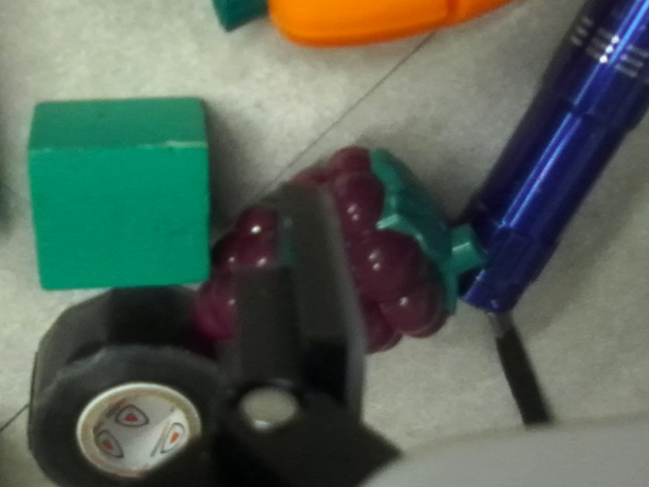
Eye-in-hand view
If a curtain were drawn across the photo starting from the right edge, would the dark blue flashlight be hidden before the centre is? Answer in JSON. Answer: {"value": "yes"}
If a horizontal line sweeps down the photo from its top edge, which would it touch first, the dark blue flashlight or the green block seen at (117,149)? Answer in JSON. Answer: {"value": "the dark blue flashlight"}
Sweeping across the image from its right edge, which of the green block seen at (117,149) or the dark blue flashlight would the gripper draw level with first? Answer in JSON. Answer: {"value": "the dark blue flashlight"}
